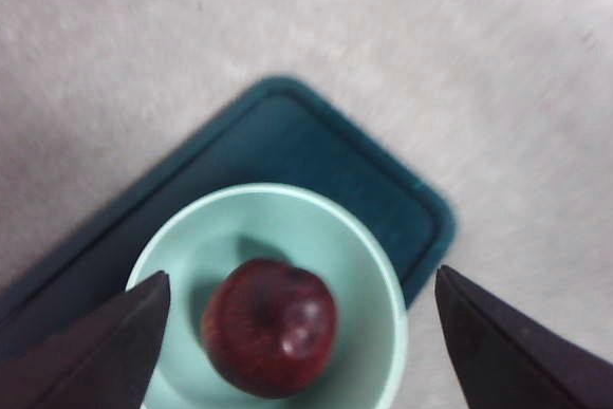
**Toward which side of the frame must the bowl near 371,336 be moved to get to the plum? Say left or right.**
Left

**Would the gripper's fingertips be short of the bowl near 371,336 after a 10 cm push forward? (Y/N)**
N

**Which way in the image should the gripper move, vertically, to close in on the bowl near 371,336? Reply with up or down.**
Down

